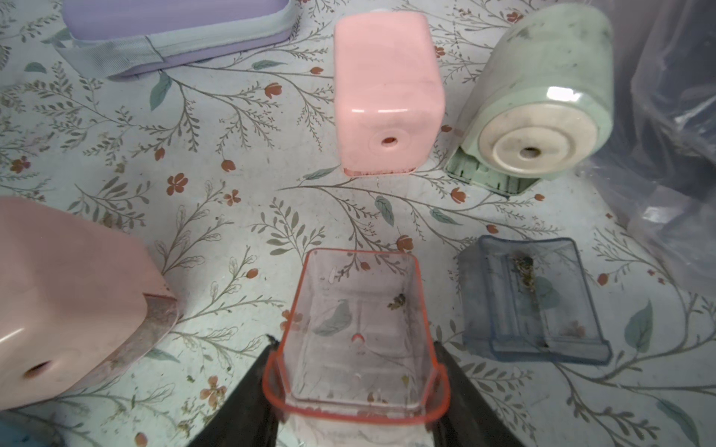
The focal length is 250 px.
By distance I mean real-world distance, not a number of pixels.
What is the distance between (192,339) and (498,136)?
0.21 meters

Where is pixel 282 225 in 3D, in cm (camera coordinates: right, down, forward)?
(-5.2, 0.4, 17.9)

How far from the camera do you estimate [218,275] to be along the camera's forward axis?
0.552ft

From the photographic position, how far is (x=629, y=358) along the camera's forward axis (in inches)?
5.95

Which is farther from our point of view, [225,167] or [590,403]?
[225,167]

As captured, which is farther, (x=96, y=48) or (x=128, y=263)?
(x=96, y=48)

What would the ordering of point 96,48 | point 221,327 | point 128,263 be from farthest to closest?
point 96,48
point 221,327
point 128,263

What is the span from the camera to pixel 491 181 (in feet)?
0.61

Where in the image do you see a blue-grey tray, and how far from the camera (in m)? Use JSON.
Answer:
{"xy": [530, 298], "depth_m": 0.161}

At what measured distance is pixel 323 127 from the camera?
20.6 cm

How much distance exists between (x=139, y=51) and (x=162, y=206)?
0.12 meters

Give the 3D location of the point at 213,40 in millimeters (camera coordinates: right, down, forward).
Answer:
(-120, -142, 212)

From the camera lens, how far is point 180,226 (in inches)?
7.06

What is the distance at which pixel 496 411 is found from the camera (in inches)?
5.64

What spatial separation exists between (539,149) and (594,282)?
109mm

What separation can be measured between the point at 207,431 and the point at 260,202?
0.468 feet

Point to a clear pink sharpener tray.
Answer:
(354, 317)

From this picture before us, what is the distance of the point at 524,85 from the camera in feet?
0.36

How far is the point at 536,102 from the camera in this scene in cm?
10.7
